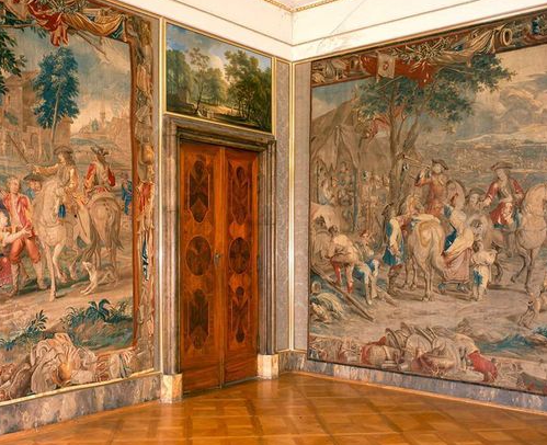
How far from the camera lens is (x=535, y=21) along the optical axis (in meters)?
6.25

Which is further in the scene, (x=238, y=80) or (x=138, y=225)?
(x=238, y=80)

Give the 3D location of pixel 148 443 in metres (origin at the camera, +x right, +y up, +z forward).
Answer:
(-1.01, -1.79, 5.08)

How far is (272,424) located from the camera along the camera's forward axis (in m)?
5.67

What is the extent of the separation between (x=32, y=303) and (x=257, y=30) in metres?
4.23

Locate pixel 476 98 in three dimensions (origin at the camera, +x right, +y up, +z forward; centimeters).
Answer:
(213, 131, 663)

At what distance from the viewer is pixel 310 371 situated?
785 cm

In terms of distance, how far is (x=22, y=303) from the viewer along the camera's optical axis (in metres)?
5.28

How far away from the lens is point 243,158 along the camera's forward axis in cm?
759

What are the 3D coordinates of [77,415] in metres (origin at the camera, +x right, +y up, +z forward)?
(-1.78, -1.76, 5.67)

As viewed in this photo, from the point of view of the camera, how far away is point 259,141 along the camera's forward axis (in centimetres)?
762

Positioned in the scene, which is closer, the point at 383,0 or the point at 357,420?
the point at 357,420

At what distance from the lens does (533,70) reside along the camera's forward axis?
6266mm

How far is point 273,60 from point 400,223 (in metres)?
2.61

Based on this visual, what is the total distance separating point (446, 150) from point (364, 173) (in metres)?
1.03

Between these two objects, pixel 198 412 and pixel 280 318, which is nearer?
pixel 198 412

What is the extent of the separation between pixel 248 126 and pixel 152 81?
1.50 m

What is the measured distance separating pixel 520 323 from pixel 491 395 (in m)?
0.79

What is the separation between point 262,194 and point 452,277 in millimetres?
2474

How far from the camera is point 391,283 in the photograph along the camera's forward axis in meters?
7.19

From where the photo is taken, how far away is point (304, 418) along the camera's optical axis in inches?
232
